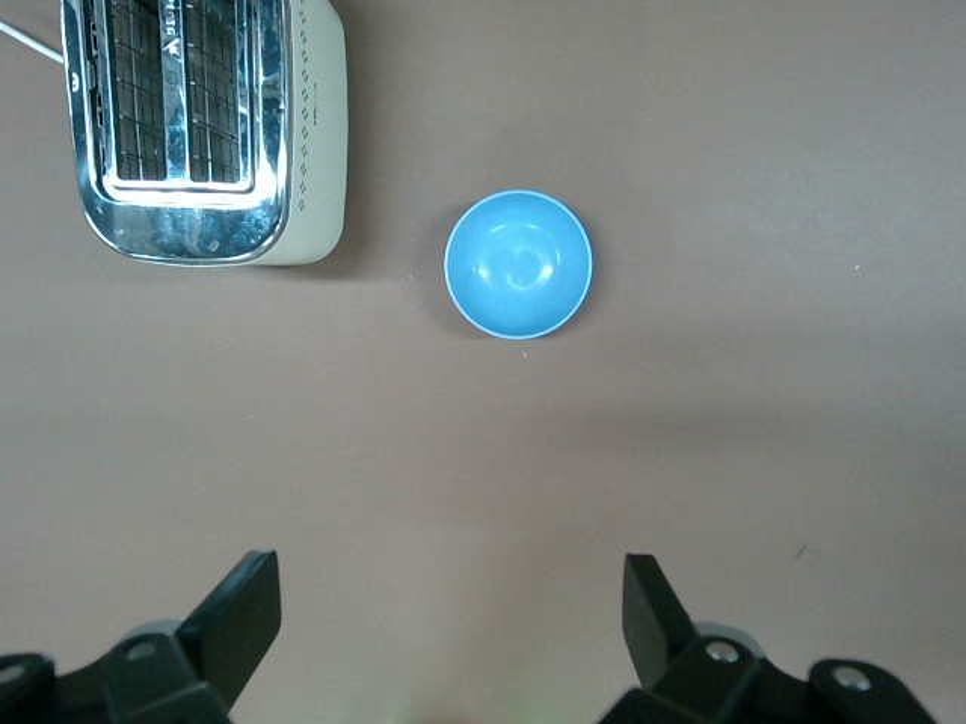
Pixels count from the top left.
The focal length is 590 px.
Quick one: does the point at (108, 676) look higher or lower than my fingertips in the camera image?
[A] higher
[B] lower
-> [B]
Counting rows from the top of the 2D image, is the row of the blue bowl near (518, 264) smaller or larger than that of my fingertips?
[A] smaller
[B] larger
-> [A]
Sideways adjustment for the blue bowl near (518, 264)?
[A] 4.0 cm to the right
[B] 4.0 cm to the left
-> [A]
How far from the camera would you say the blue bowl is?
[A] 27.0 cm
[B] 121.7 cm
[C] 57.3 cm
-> [C]
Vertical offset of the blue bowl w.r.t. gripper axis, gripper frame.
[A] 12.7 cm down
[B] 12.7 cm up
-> [B]
